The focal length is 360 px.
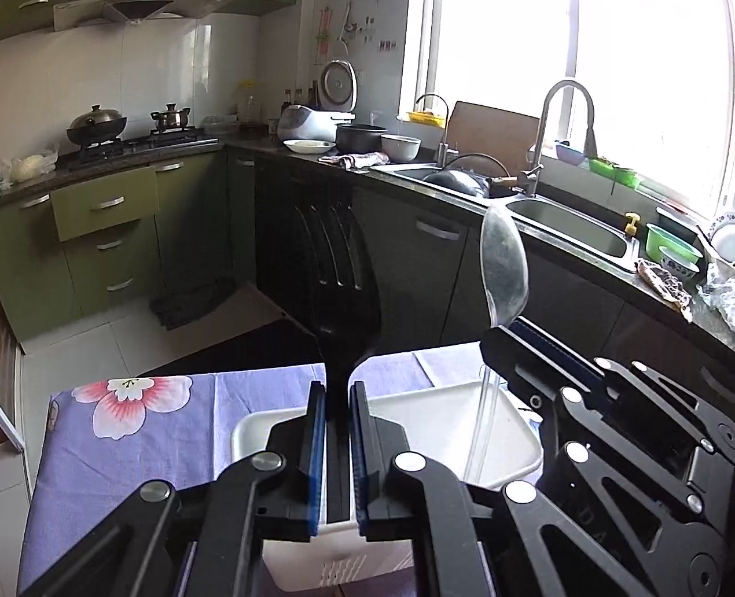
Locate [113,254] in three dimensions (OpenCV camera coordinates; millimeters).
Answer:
(-1163, -211, 1332)

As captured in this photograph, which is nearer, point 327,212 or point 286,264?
point 327,212

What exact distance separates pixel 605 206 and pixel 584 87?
42.9 cm

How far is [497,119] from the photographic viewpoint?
1183mm

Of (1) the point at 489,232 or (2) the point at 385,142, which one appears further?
(2) the point at 385,142

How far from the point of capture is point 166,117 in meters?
1.439

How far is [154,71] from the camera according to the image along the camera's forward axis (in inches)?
57.40

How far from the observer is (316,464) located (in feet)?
0.262

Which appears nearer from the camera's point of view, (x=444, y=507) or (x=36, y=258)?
(x=444, y=507)

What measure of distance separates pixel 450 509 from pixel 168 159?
5.574 ft

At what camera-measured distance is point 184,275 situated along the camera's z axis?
65.99 inches

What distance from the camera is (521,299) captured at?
0.142m

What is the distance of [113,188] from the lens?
3.730 feet

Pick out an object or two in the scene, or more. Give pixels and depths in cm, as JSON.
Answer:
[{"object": "purple flowered tablecloth", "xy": [136, 448], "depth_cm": 27.1}, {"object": "black plastic fork", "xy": [342, 286], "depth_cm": 12.5}, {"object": "white utensil caddy", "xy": [254, 425], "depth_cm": 15.4}, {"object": "spoon", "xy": [503, 275], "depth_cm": 14.0}, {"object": "sink", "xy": [570, 228], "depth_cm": 98.5}]

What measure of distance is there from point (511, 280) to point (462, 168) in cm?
121.4

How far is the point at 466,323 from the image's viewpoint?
911 mm

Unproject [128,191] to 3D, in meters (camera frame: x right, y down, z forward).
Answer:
(-0.987, -0.458, 1.194)

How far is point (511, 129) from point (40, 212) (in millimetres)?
1905
